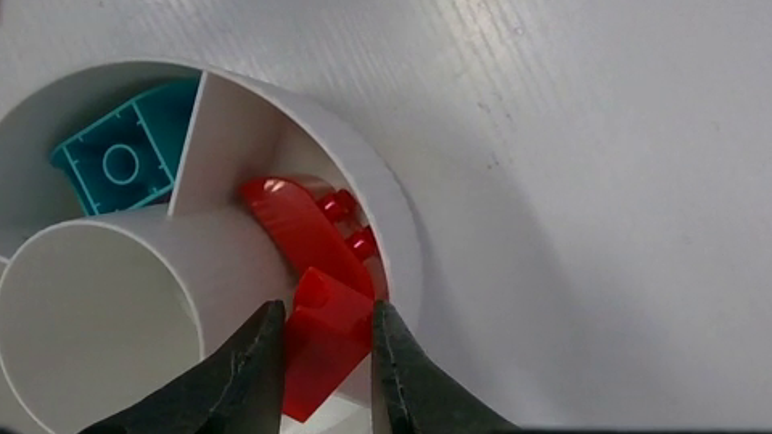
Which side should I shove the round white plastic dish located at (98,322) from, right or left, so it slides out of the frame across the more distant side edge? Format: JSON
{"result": "left"}
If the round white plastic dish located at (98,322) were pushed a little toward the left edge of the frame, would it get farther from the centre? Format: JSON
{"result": "yes"}
